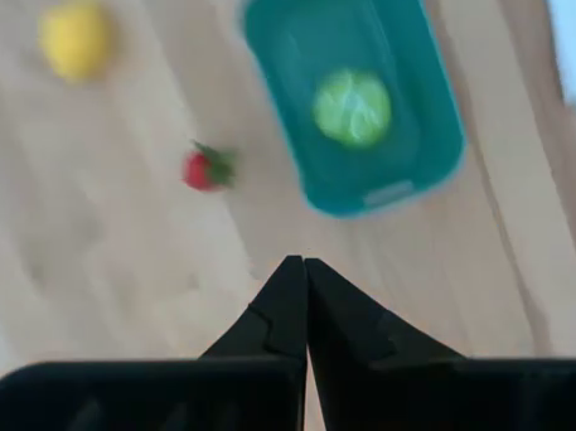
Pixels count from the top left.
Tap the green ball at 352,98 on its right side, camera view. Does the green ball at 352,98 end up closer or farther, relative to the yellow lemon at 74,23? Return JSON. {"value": "closer"}
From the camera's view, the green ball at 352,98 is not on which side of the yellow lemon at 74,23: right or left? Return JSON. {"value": "left"}
